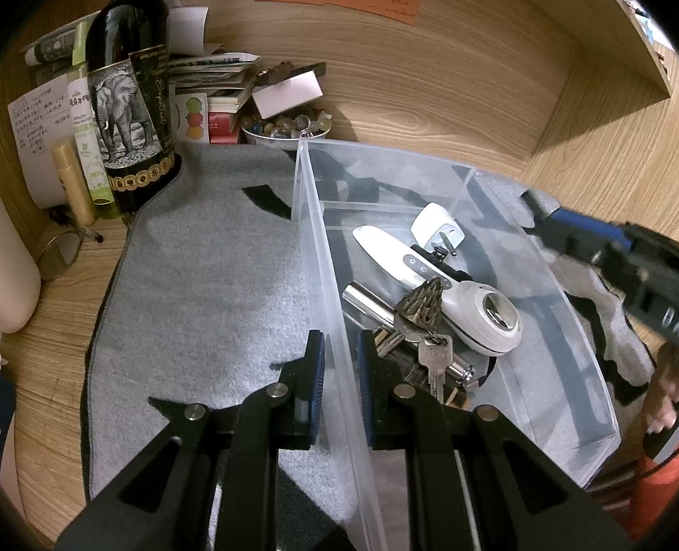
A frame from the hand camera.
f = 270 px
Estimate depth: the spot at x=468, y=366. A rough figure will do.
About 0.15 metres.
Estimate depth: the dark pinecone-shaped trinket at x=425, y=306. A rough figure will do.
About 0.16 metres.
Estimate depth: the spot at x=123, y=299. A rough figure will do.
About 0.15 metres.
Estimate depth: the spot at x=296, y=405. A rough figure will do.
About 0.07 metres.
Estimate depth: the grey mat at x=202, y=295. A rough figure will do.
About 0.17 metres.
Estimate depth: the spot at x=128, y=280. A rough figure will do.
About 0.16 metres.
